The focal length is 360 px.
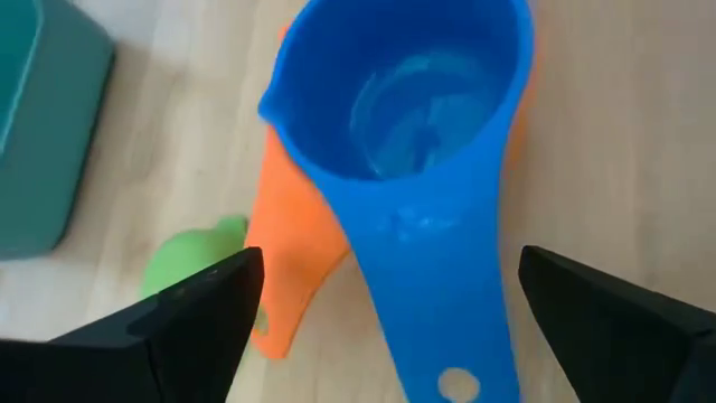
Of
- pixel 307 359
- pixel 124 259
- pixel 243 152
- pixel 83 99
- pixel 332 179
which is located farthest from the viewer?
pixel 83 99

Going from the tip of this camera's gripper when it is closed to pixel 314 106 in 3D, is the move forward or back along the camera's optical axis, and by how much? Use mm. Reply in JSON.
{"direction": "forward", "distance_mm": 24}

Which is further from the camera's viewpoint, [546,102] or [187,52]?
[187,52]

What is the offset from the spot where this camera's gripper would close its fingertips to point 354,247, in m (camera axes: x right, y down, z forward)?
(-0.012, -0.007, -0.008)

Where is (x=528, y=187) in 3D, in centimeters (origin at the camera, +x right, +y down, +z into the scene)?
(6.2, -0.6, 13.4)

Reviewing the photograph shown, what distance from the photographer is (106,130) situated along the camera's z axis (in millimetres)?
255

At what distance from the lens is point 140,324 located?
63 millimetres

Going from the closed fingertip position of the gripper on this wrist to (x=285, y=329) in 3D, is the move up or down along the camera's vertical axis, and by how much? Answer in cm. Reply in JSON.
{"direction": "down", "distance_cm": 2.3}

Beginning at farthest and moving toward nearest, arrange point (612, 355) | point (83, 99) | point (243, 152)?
point (83, 99) → point (243, 152) → point (612, 355)

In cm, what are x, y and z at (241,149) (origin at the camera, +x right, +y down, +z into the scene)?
(-6.6, -3.0, 19.8)

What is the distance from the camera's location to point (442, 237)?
0.300 ft

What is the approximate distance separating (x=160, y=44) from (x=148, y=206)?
4.68 inches

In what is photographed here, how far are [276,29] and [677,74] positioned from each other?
0.186 metres

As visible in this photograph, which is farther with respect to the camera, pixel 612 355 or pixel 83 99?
pixel 83 99

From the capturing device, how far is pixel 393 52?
14.0 centimetres

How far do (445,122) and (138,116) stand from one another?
21.4cm

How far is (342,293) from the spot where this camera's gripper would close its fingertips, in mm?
52

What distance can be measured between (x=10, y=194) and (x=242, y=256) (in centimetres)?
20.7

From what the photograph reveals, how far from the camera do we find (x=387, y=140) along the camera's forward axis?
5.60 inches

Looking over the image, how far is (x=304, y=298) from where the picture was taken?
0.389 ft

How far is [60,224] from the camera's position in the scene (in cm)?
24.0

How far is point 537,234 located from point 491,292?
0.050m

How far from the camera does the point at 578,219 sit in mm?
125

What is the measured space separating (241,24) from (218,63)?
0.028 m

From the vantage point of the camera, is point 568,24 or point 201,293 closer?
point 201,293

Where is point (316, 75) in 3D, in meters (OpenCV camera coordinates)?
(-0.017, -0.048, 0.133)

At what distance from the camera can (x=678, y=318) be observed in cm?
6.3
